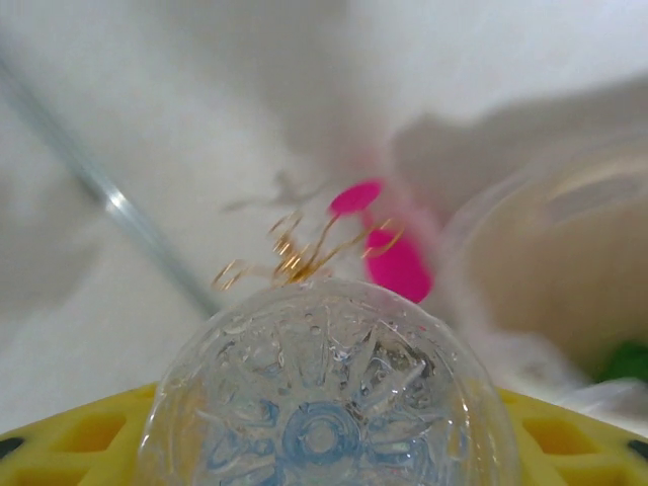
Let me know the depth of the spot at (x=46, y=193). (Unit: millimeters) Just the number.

724

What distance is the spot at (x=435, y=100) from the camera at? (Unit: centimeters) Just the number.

44.5

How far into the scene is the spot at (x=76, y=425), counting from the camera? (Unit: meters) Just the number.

0.070

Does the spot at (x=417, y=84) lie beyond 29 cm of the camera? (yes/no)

Yes

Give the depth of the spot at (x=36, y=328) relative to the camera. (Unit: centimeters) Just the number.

68.1

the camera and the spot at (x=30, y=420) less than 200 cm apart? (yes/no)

Yes

